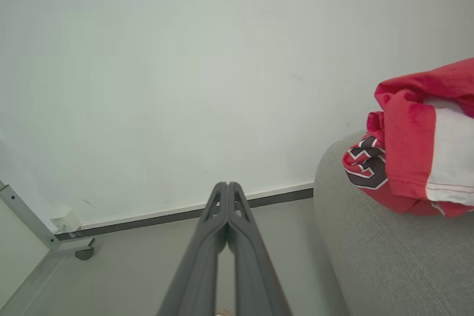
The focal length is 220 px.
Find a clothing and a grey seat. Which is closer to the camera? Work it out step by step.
Clothing: pixel (430, 155), depth: about 18.1 cm
Grey seat: pixel (421, 264), depth: about 20.4 cm
Depths: 18.1 < 20.4
Closer to the camera: clothing
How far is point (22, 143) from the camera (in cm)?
76.2
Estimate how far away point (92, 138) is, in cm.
72.9
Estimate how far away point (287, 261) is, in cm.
60.7
